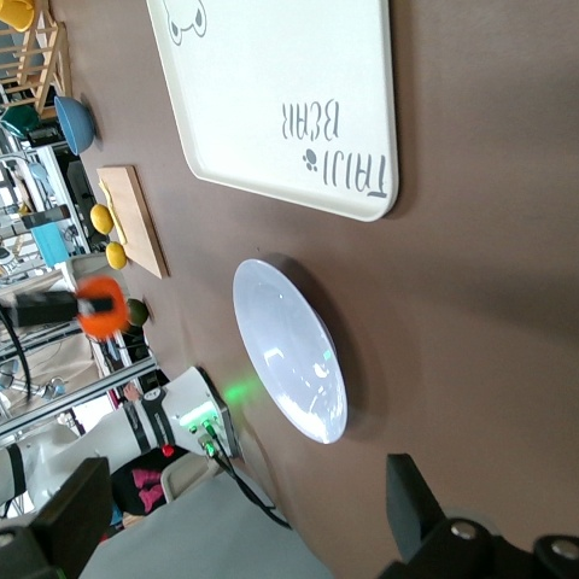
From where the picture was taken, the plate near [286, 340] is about 565 millimetres away.
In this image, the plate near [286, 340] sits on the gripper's right.
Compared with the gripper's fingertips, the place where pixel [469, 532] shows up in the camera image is lower.
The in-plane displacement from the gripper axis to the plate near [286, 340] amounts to 22 millimetres to the right and 46 millimetres down.
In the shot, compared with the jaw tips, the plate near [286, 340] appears higher.
